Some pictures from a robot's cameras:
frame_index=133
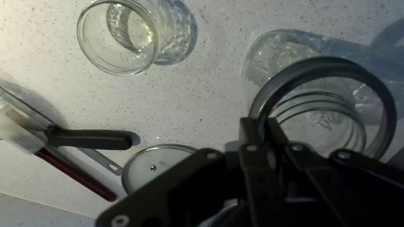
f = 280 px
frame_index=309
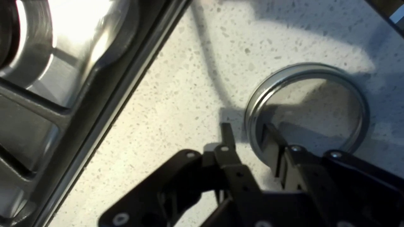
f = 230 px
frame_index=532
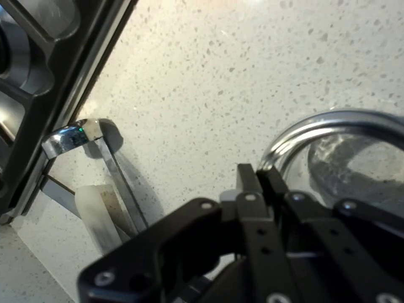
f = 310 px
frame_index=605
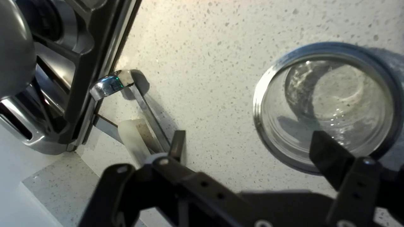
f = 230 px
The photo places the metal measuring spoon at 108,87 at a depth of 10.9 inches.
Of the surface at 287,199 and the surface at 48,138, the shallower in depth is the surface at 287,199.
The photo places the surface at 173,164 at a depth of 4.4 inches.
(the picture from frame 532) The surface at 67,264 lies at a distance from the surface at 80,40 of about 12.3 inches.
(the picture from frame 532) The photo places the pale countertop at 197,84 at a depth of 9.8 inches.
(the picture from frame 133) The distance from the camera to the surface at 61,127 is 17.4 inches.
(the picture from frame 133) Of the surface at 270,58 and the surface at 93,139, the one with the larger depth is the surface at 93,139.
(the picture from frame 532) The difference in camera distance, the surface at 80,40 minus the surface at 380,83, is 2.3 inches.
